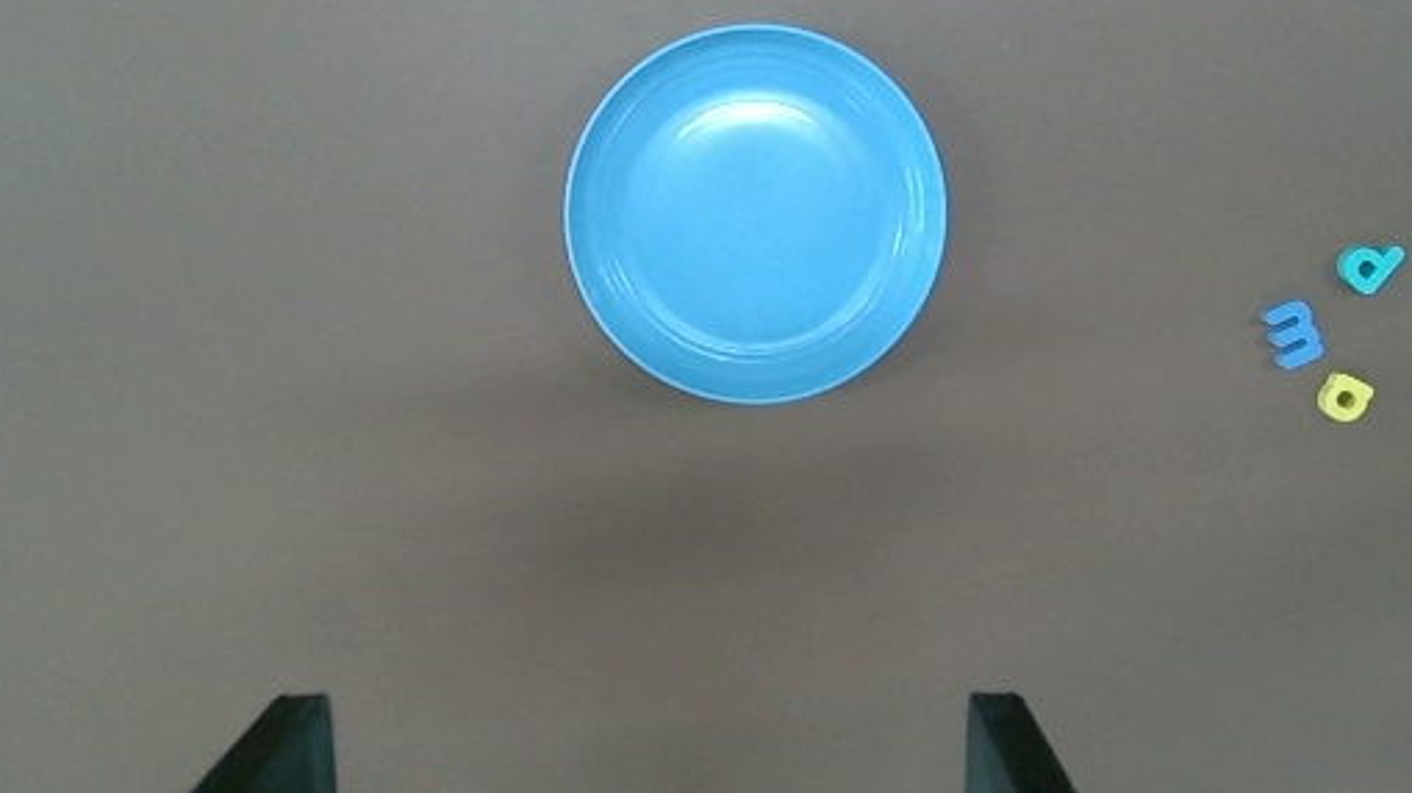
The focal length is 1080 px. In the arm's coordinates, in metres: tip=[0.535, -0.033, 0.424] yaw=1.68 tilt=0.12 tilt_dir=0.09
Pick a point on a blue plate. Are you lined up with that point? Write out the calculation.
Blue plate: pixel (753, 189)
Where the gripper would land: (703, 263)
Gap right in the image ≈ 0.027 m
Gap up in the image ≈ 0.038 m
Image right, in the arm's axes = (cos(yaw), sin(yaw)) = (cos(1.68), sin(1.68)) = (-0.109, 0.994)
Image up, in the arm's axes = (-sin(yaw), cos(yaw)) = (-0.994, -0.109)
Move = gap right · image right + gap up · image up = 0.027 · (-0.109, 0.994) + 0.038 · (-0.994, -0.109) = (-0.041, 0.023) m
New position = tip + move = (0.535, -0.033) + (-0.041, 0.023) = (0.494, -0.010) m
Length of the move = √((-0.041)² + 0.023²) = 0.047 m
Lined up (within 0.02 m)? 0.047 ≥ 0.02, so no
